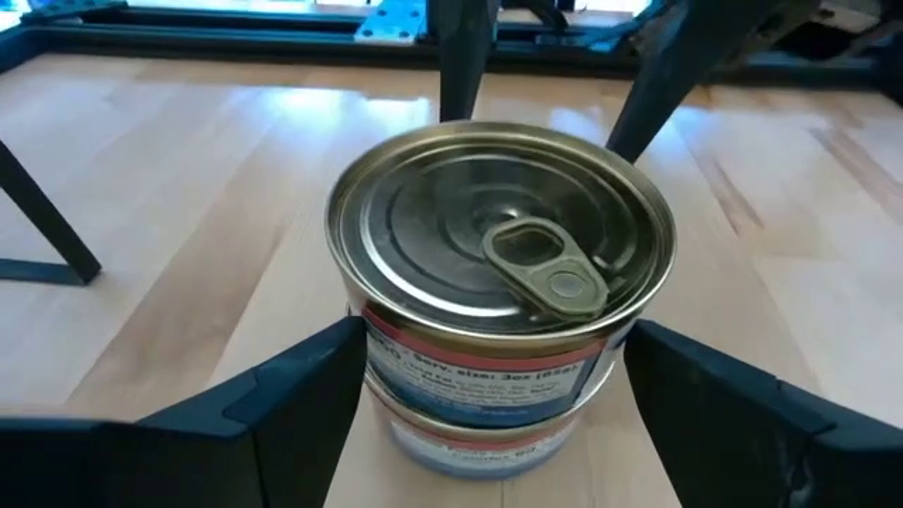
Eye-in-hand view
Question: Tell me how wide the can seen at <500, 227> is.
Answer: 76 mm

